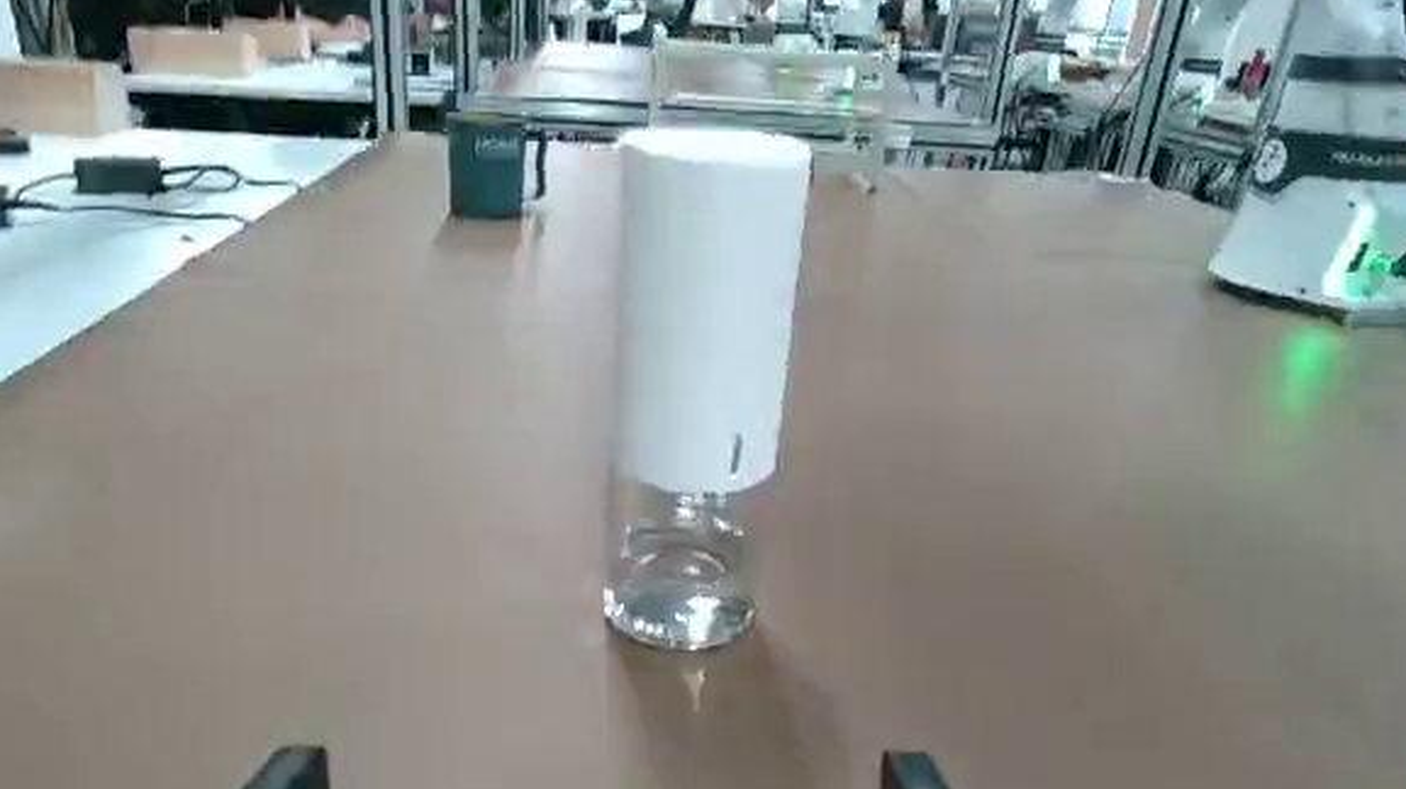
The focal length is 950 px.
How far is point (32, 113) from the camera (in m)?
1.342
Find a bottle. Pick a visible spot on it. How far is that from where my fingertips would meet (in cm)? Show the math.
Where the fingertips would meet: at (612, 763), depth ~ 15.6 cm
Bottle: at (710, 198), depth ~ 27.8 cm
Forward = object depth - fingertip depth = 27.8 - 15.6 = 12.2 cm
Right of the fingertips ~ 2.2 cm
Down from the fingertips ~ -12.7 cm
Distance = sqrt(forward**2 + right**2 + down**2) = sqrt(12.2**2 + 2.2**2 + (-12.7)**2) = 17.7 cm
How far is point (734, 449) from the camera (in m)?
0.319
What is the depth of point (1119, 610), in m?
0.397
